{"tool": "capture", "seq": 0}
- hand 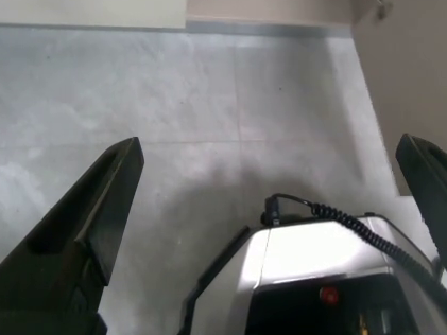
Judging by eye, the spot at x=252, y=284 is 21.2 inches from the camera.
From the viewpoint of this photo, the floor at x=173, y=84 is 28.5 inches away.
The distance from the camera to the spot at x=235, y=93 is 29.3 inches.
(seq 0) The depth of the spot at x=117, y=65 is 27.9 inches.
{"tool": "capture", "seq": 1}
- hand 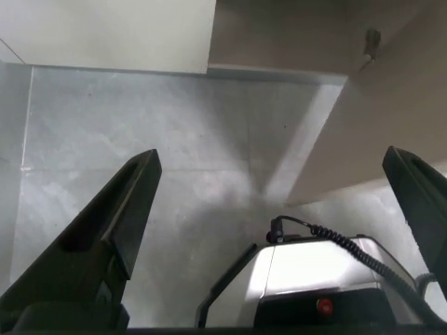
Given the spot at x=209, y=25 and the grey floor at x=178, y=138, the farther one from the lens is the grey floor at x=178, y=138.
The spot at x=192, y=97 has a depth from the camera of 29.8 inches.
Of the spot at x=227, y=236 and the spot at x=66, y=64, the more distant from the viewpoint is the spot at x=227, y=236.
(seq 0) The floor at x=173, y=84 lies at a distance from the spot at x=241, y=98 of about 5.8 inches.
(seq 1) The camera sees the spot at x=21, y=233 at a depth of 27.9 inches.
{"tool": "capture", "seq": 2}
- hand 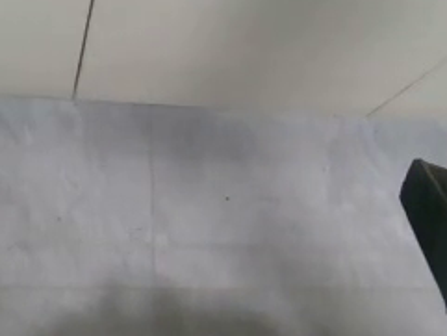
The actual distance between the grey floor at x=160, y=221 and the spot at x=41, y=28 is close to 13.5 inches.
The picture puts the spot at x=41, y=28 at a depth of 18.6 inches.
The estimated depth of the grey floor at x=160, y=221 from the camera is 29.8 inches.
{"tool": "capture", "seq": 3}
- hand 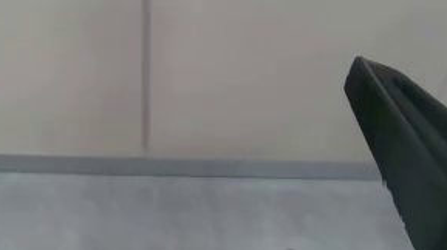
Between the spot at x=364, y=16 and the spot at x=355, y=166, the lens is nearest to the spot at x=364, y=16.
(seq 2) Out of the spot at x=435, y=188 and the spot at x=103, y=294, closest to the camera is the spot at x=435, y=188.
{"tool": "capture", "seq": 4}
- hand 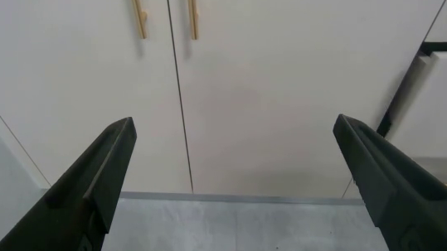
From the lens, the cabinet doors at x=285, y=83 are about 17.1 inches away.
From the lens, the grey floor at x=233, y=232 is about 26.1 inches away.
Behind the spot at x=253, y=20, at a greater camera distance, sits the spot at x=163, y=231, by 11.4 inches.
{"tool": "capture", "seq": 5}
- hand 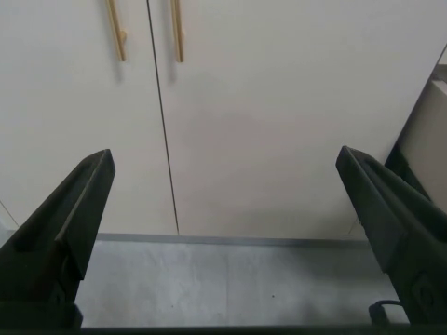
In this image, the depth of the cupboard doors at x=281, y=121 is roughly 17.6 inches.
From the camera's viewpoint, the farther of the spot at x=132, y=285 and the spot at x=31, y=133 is the spot at x=132, y=285.
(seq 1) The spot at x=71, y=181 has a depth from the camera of 28.5 inches.
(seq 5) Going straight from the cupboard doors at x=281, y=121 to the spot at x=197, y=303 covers 16.7 inches.
